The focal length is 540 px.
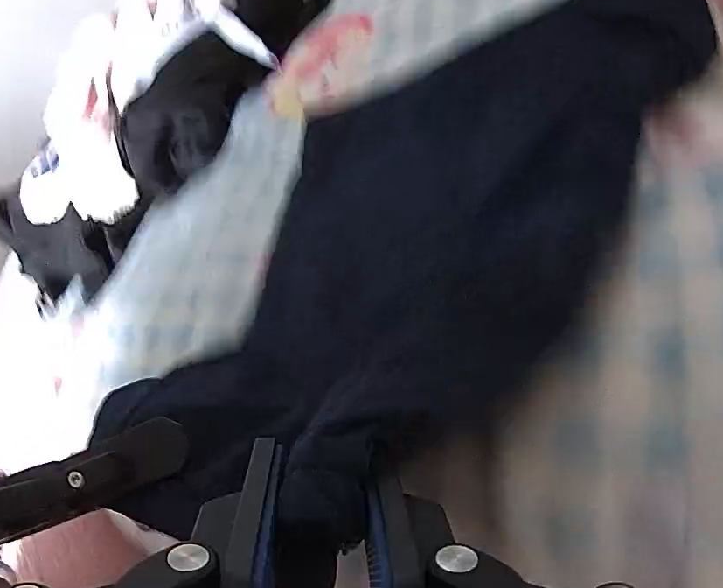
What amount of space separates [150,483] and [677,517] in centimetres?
15.5

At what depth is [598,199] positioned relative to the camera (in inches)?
6.74

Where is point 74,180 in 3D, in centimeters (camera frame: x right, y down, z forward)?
(-27.4, -11.3, 45.9)

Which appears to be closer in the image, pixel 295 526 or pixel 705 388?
pixel 295 526

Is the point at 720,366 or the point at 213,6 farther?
the point at 213,6

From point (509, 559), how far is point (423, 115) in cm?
18.7

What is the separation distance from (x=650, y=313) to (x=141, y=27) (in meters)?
0.476

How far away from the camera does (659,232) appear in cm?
16.2

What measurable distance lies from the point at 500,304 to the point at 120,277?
0.364 metres

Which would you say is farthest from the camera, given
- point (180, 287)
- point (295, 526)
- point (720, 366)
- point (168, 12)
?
point (168, 12)

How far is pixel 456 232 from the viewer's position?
0.608 ft

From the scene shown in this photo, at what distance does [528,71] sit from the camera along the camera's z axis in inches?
8.25

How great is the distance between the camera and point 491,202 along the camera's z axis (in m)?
0.185

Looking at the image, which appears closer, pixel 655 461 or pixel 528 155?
pixel 655 461

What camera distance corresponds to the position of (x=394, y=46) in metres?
0.338

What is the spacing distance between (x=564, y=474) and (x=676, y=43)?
0.552ft

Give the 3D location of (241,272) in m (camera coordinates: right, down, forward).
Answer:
(-0.071, -0.013, 0.314)

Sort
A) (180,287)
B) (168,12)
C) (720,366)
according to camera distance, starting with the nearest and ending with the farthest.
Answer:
1. (720,366)
2. (180,287)
3. (168,12)

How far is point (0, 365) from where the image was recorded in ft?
2.246

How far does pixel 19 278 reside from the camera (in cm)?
72.3

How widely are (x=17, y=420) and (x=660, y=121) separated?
673mm

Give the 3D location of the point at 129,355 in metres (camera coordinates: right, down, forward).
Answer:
(-0.161, 0.042, 0.348)

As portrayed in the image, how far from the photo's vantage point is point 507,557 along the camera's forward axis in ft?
0.503
